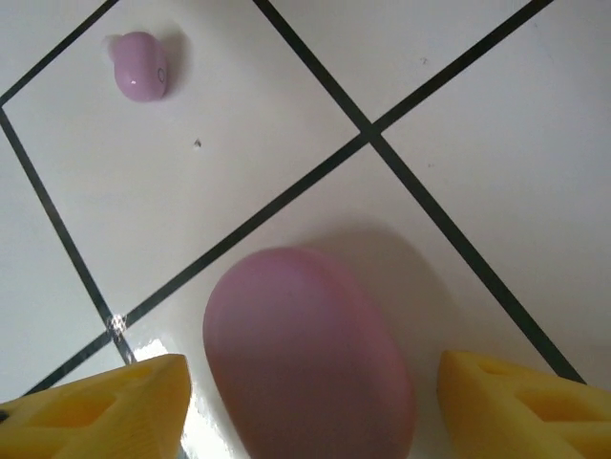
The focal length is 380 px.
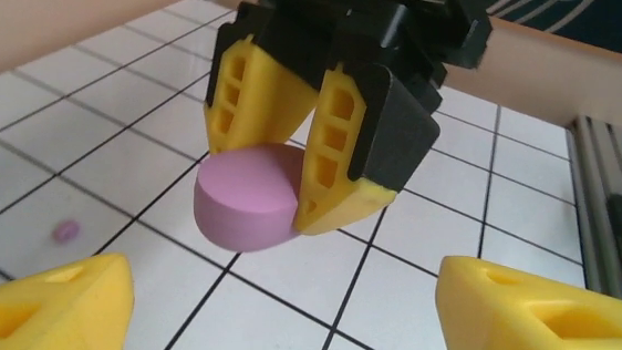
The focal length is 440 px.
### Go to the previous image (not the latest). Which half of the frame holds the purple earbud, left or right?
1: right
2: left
2: left

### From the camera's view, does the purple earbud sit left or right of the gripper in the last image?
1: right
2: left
2: left

